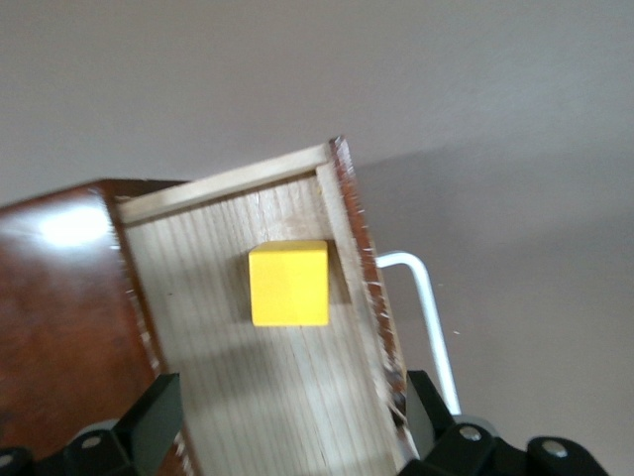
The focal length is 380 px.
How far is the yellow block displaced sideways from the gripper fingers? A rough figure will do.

left by 6 mm

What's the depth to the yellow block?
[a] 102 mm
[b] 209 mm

b

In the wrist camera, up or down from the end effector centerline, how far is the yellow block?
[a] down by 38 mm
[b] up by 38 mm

b

